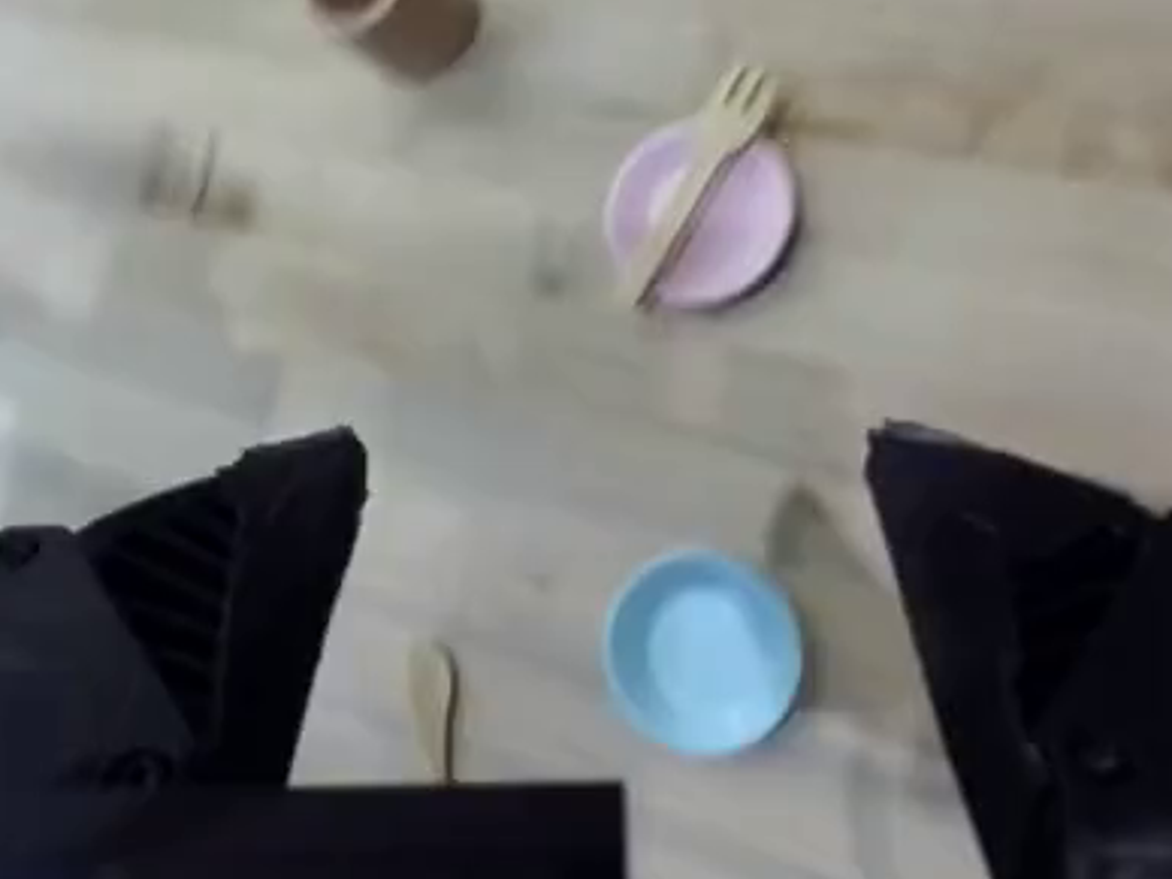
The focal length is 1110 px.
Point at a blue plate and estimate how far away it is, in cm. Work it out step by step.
Position in the image: (705, 638)
Edge pixels: (703, 554), (703, 753)
Span in the image = 753 - 554 = 199 px
Actual span: about 7.6 cm
Distance from the camera = focal length * actual span / span in the image = 1110 * 7.6 / 199 = 42.4 cm
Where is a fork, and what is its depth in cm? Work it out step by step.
Position in the image: (732, 119)
Edge pixels: (622, 293), (762, 70)
Span in the image = sqrt((762 - 622)^2 + (293 - 70)^2) = 263 px
Actual span: about 11.0 cm
Distance from the camera = focal length * actual span / span in the image = 1110 * 11.0 / 263 = 46.4 cm
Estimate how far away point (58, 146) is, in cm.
59.5
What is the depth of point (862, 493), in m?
0.429
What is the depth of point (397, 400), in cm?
50.3
